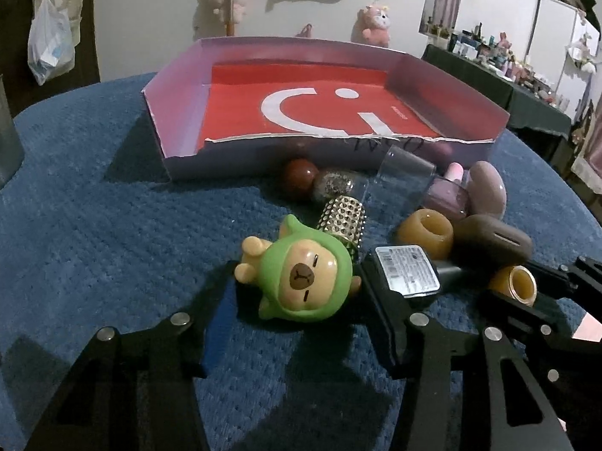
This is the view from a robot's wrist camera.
Measured against the green toy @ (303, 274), the blue cloth @ (92, 241) falls to the left in the image.
Judged by distance to the camera, the green toy versus the red ball is closer.
If the red ball were picked up and set down at the blue cloth @ (92, 241), it would have traveled across the image to the left.
Vertical direction in the photo, the green toy to the red ball: up.
